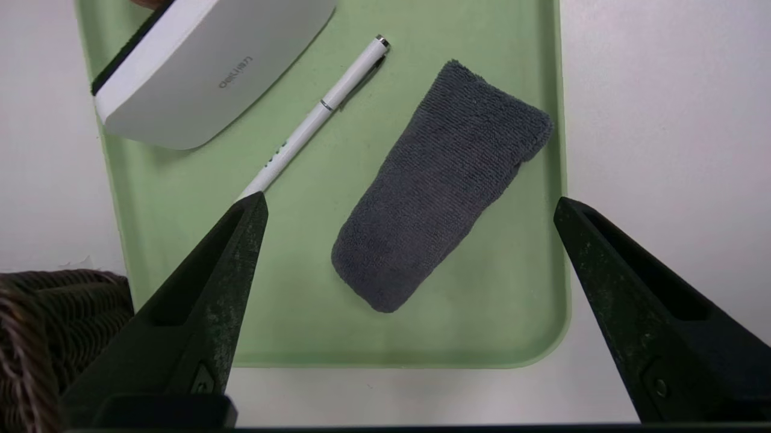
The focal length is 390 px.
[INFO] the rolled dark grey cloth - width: 52 mm
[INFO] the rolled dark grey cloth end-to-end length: 116 mm
